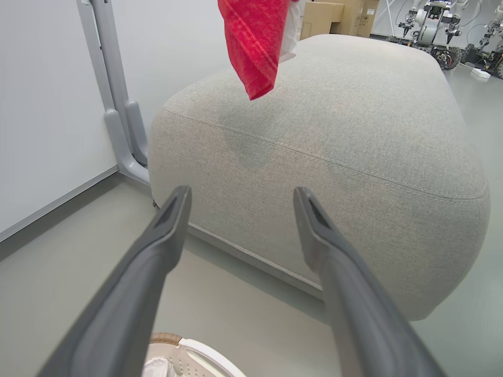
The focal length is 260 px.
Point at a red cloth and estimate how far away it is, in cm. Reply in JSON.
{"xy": [255, 46], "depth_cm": 26.7}
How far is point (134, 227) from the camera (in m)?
0.640
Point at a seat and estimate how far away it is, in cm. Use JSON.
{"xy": [344, 131], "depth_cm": 36.1}
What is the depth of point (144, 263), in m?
0.069
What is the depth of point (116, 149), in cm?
68.8
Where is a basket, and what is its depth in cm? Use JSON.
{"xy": [193, 355], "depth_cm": 31.2}
